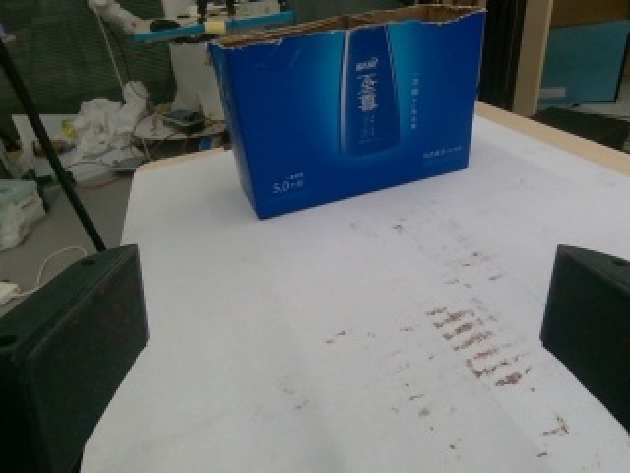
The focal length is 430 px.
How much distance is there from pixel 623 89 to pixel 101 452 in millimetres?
3857

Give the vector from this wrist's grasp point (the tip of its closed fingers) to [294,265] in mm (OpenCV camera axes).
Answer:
(-23, 18, 253)

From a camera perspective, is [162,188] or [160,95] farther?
[160,95]

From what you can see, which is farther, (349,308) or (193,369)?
(349,308)

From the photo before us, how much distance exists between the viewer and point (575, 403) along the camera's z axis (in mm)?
230

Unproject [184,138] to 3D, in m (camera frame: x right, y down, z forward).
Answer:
(-0.846, -0.629, 2.735)

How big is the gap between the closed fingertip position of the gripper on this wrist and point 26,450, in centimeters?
7.5

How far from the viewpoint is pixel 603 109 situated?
280.1 centimetres

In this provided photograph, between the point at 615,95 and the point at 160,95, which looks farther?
the point at 160,95

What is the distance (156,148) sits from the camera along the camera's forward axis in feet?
9.046

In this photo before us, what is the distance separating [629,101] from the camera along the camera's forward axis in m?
2.861

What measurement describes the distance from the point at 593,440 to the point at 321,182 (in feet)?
0.993

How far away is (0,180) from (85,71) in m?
1.323

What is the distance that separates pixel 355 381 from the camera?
25.6cm

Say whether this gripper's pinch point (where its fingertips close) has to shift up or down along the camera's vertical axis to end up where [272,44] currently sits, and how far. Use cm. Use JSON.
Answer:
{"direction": "up", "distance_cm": 16.7}

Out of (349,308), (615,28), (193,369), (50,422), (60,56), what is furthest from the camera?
(60,56)

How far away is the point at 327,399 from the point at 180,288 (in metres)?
0.168

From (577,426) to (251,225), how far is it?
311 mm

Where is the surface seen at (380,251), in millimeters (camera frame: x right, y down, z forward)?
(56, 13, 369)

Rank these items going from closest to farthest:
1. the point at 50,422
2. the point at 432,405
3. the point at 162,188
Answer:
the point at 50,422 → the point at 432,405 → the point at 162,188

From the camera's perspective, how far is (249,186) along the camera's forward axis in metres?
0.434

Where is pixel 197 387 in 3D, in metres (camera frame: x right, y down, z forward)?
(-0.073, 0.094, 0.263)

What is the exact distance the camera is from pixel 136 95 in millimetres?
2951

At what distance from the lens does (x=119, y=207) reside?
216.8 cm

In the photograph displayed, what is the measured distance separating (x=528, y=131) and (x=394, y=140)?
9.98 inches

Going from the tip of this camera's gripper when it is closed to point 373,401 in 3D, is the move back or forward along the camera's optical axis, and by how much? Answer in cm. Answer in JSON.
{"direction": "forward", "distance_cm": 13.0}

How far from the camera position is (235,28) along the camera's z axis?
181.3 centimetres
